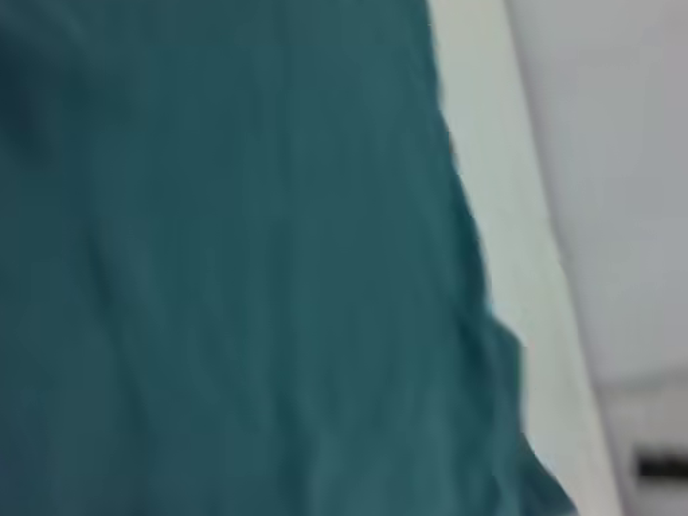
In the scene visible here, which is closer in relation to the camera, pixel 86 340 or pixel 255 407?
pixel 86 340

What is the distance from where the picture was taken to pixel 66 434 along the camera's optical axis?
8.83 inches

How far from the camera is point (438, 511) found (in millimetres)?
420

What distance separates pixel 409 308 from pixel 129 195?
22.6cm

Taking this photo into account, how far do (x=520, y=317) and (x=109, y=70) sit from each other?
0.456 m

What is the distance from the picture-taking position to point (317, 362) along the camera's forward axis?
0.360 metres

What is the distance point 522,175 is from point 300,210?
0.484 meters

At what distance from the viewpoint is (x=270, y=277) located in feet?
1.136

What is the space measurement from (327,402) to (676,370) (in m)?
0.573

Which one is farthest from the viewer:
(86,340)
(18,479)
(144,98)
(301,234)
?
(301,234)

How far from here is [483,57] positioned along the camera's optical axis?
2.701 feet

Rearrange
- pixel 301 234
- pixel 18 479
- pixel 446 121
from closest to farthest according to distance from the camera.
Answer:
1. pixel 18 479
2. pixel 301 234
3. pixel 446 121

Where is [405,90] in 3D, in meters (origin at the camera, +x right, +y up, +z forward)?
(0.042, 0.116, 0.576)

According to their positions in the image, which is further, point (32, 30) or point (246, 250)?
point (246, 250)

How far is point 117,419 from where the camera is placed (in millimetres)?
243

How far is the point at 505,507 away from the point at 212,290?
0.899 feet

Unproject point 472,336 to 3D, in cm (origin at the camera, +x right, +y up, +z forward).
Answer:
(8.4, -5.2, 54.1)

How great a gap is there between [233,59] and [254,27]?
0.125 feet

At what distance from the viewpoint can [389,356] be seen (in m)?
0.426

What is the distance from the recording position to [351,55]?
1.665 ft

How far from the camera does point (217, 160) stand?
33.7 centimetres

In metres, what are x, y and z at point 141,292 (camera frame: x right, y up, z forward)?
(-0.067, -0.011, 0.270)
